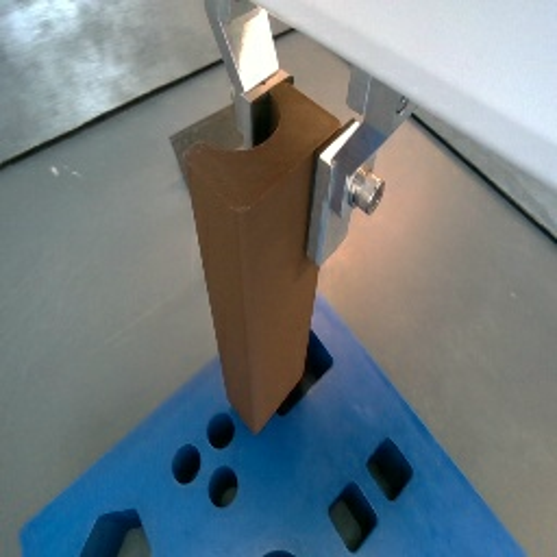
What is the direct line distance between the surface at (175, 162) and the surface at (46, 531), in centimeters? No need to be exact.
31
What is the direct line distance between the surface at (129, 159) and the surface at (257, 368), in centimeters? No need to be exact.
34
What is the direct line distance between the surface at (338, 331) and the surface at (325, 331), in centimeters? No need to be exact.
1
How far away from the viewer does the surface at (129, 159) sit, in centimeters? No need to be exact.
43
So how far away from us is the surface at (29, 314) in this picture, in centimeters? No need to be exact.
33
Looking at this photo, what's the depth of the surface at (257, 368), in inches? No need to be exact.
7
